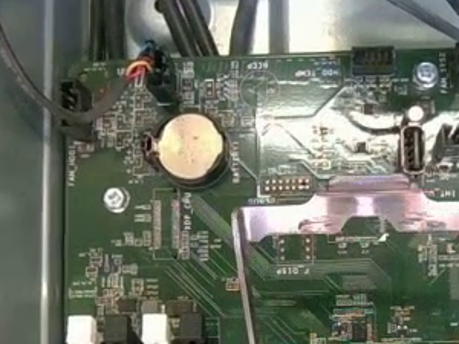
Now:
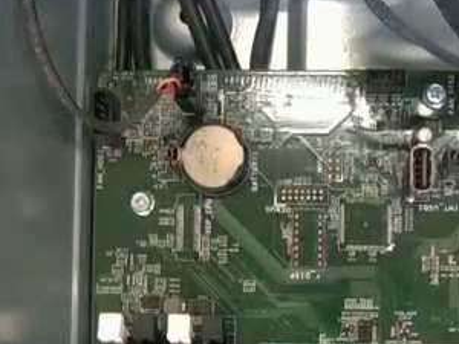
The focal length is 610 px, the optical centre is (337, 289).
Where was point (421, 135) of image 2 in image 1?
[412, 113]
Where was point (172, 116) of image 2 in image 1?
[146, 107]
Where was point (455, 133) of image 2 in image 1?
[448, 114]
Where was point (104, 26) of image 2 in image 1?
[75, 18]
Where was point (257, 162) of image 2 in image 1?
[238, 152]
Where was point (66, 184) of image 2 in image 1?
[33, 180]
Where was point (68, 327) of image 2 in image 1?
[37, 335]
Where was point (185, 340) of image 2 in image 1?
[162, 342]
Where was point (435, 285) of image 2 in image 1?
[433, 276]
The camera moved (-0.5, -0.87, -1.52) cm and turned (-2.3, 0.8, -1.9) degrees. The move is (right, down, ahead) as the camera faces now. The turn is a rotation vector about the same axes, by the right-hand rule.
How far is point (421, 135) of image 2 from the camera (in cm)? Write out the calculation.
Same point in image 1: (412, 113)
Lens distortion: small
Corrected for the turn = (412, 113) rotated by (2.3, -0.8, 1.9) degrees = (411, 89)
Parallax in y = 89 - 135 = -46 px
Pixels from centre = 89 - 289 = -200 px
Depth = (focal length * move down - pixels from centre * move ahead) / parallax = (610 * (-0.87) - (-200) * (-1.52)) / (-46) = (-530.7 - 304) / (-46) = -834.7 / (-46) = 18.1 cm
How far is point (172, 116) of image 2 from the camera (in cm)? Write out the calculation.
Same point in image 1: (146, 107)
Lens distortion: small
Corrected for the turn = (146, 107) rotated by (2.3, -0.8, 1.9) degrees = (141, 73)
Parallax in y = 73 - 116 = -43 px
Pixels from centre = 73 - 289 = -216 px
Depth = (focal length * move down - pixels from centre * move ahead) / parallax = (610 * (-0.87) - (-216) * (-1.52)) / (-43) = (-530.7 - 328.32) / (-43) = -859.02 / (-43) = 20.0 cm
